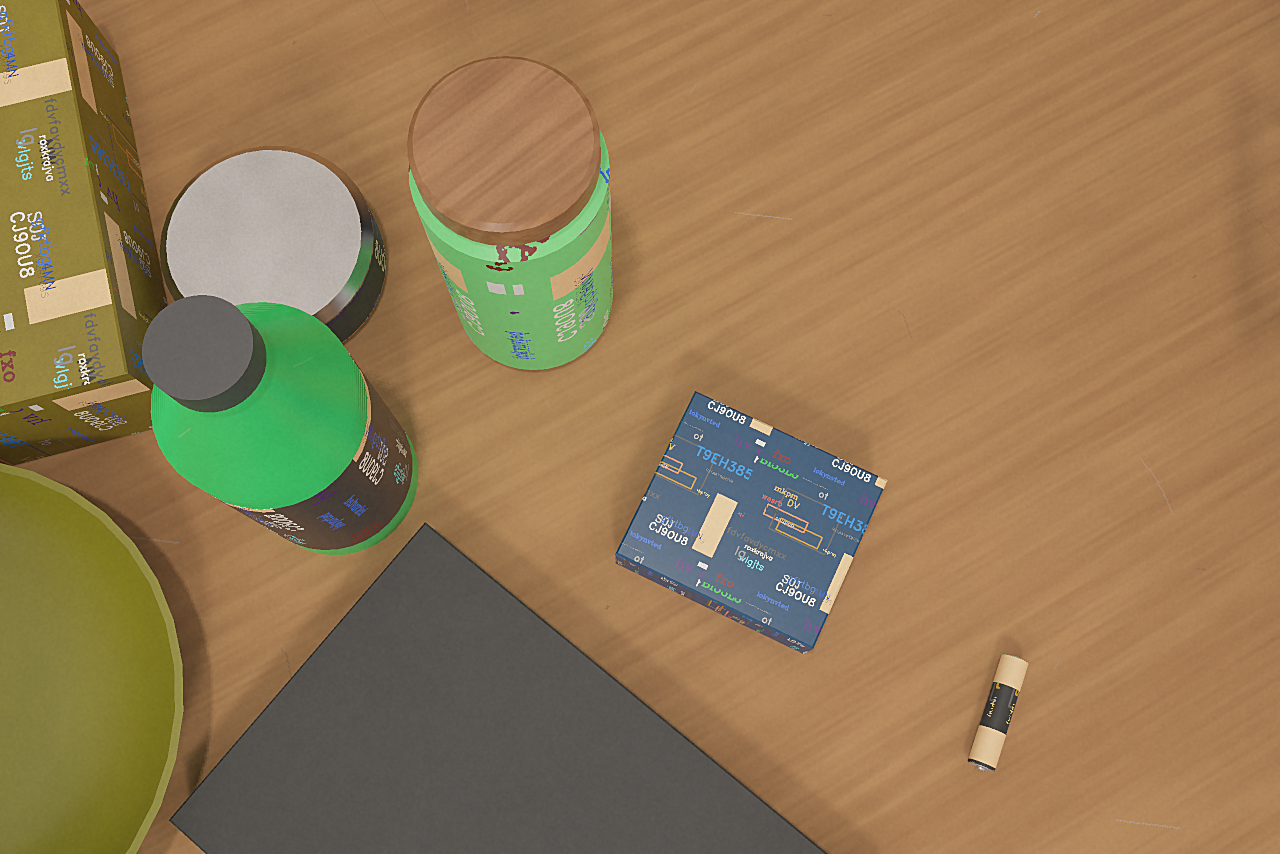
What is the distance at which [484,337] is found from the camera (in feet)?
1.573

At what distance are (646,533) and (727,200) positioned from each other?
0.157 meters

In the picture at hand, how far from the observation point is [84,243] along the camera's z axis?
0.451m

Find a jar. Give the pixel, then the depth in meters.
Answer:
(516, 207), 0.374 meters

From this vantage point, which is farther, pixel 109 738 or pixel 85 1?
pixel 85 1

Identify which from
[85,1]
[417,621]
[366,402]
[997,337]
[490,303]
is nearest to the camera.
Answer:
[366,402]

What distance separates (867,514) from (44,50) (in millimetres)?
362

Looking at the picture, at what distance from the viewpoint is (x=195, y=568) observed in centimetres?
48.9

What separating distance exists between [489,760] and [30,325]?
0.752 feet

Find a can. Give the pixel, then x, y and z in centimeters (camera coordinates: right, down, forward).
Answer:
(276, 237), at (-14.4, -7.5, 48.7)

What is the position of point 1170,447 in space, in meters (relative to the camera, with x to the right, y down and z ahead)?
(0.219, 0.008, 0.506)

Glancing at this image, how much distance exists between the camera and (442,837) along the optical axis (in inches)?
17.41

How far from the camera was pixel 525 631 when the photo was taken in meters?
0.461

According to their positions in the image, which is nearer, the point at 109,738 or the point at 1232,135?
the point at 109,738

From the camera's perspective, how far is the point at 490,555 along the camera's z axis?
49.2cm

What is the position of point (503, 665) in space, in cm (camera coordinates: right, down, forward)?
(-5.1, 8.9, 45.7)

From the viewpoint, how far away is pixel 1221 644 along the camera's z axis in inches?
19.16

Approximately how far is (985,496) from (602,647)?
0.167m

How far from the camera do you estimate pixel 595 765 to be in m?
0.449
